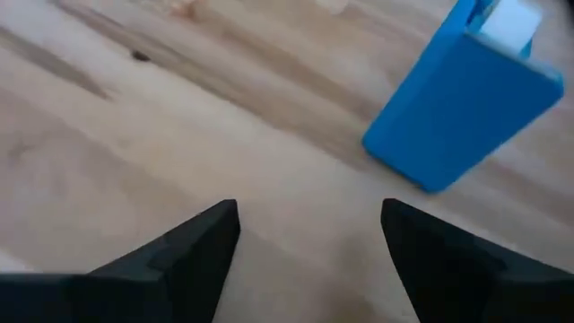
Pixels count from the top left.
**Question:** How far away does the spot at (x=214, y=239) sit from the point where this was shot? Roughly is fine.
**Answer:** 81 mm

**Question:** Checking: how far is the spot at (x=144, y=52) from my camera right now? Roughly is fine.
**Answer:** 137 mm

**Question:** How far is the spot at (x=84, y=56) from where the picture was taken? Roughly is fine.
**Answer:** 126 mm

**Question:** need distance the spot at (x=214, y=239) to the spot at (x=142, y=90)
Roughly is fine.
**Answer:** 80 mm

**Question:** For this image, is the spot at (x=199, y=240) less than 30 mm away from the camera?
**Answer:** No

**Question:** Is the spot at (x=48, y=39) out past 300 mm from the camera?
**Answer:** No

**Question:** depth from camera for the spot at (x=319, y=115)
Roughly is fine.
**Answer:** 143 mm

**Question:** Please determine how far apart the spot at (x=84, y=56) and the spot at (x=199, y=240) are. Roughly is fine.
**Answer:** 109 mm

